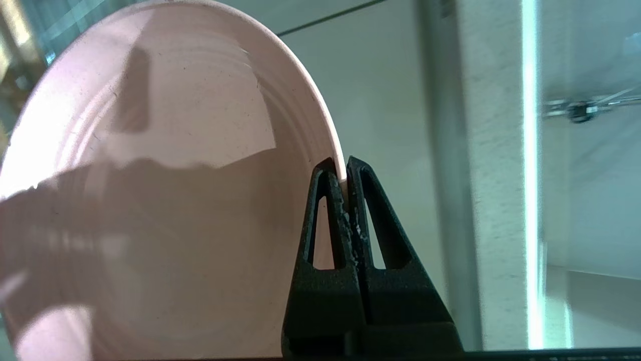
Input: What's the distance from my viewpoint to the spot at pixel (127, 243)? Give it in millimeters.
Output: Looks like 196mm.
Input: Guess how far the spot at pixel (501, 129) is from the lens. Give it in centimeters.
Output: Roughly 23.3cm.
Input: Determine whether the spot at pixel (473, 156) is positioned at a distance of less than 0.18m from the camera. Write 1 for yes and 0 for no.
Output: 0
